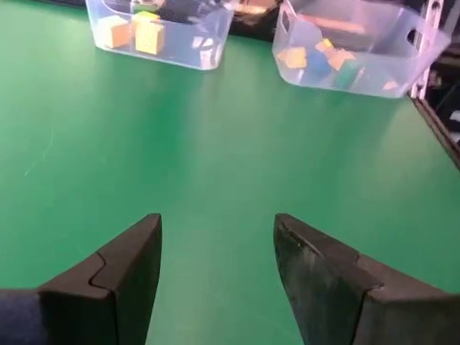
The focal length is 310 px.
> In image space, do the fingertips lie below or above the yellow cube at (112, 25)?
below
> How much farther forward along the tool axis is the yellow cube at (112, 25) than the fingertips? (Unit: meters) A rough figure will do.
0.34 meters
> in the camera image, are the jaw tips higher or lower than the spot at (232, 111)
lower
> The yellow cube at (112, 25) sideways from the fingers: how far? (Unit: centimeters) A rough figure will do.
left by 11 centimeters
